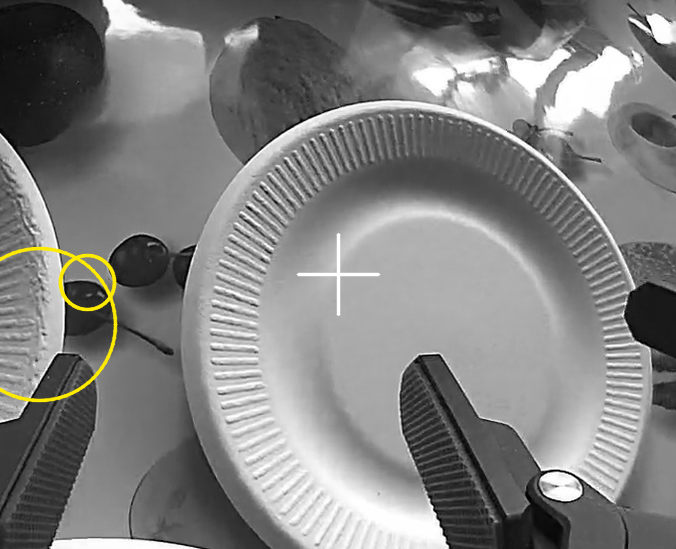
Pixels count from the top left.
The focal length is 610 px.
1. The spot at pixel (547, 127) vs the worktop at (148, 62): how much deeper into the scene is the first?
6.5 cm
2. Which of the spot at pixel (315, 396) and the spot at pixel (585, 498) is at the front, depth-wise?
the spot at pixel (585, 498)
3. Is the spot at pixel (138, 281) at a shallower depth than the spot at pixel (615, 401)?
yes
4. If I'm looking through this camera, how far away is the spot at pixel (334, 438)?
18.0 cm
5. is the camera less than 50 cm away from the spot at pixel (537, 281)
yes
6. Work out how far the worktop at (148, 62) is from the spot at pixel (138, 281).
9.5 cm
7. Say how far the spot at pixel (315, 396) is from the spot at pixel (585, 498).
11.5 cm
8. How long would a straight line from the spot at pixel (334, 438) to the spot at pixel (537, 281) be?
10.5 cm
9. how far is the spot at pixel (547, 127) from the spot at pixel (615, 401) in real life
14.1 cm
